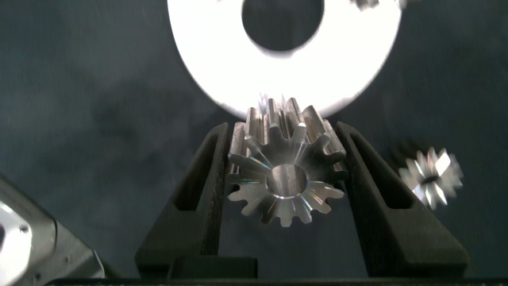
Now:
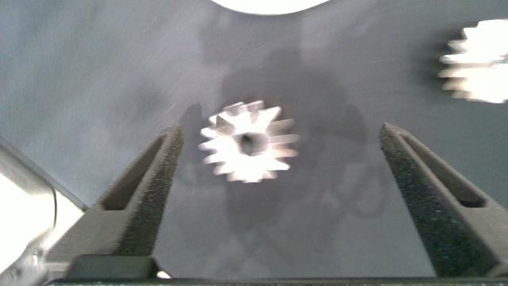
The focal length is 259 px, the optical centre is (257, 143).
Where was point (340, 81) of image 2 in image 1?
hidden
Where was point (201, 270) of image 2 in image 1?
out of view
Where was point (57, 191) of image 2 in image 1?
[59, 223]
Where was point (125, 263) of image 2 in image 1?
on the gripper
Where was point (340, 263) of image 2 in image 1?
out of view
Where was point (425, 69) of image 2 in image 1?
hidden
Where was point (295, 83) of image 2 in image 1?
hidden
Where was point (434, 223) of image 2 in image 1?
on the gripper
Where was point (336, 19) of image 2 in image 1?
hidden
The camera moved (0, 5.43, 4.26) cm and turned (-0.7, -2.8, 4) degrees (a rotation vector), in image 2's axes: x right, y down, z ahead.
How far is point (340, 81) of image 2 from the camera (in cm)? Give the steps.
Same point in image 1: hidden, so can't triangulate
Depth: about 15.8 cm
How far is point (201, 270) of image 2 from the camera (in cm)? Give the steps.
Same point in image 1: out of view, so can't triangulate
Depth: about 22.6 cm
